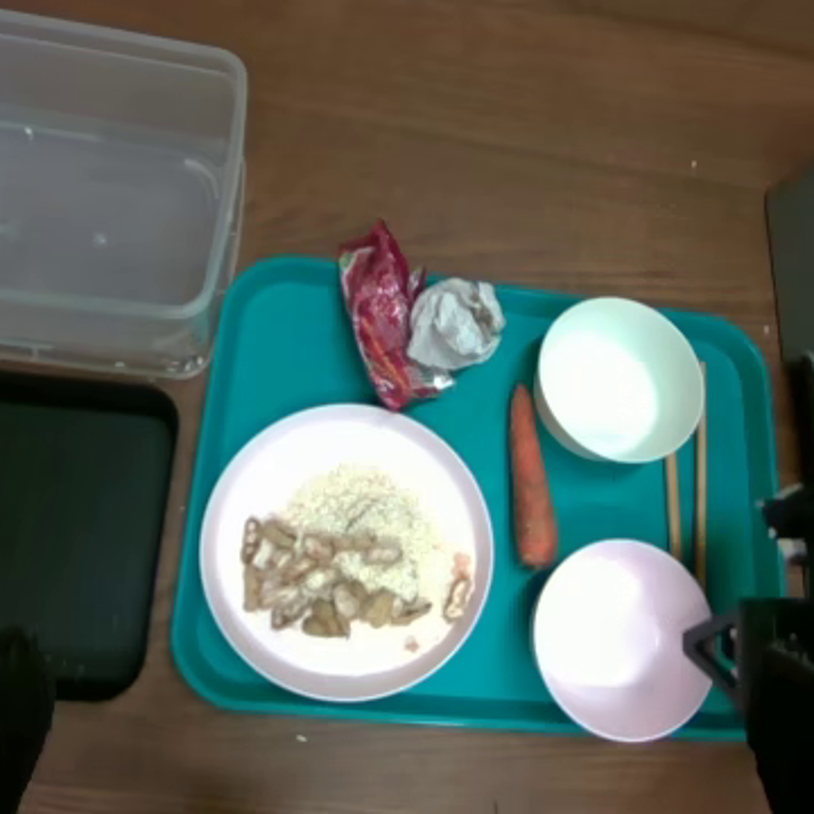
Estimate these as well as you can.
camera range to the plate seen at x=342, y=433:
49 cm
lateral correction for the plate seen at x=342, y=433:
left
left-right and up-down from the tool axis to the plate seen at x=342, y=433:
left: 4 cm, down: 16 cm
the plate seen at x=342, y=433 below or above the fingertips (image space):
above
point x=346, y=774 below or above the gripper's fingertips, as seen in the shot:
below
